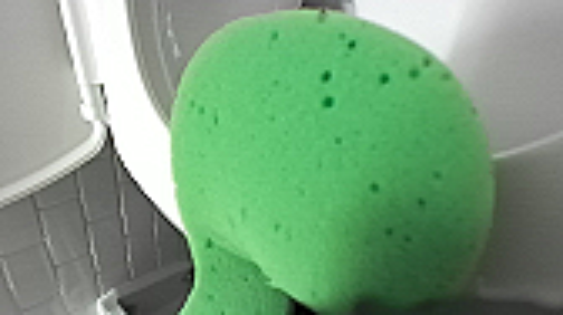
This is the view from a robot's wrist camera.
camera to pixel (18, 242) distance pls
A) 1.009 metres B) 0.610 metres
B)
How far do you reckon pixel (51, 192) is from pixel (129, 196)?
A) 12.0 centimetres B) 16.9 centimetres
B)
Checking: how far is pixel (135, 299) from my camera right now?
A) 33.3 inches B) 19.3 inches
A)
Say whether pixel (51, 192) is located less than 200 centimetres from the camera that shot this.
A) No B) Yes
B)
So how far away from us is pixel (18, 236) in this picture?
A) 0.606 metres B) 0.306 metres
A)
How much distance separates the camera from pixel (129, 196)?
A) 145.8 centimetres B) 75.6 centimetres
B)
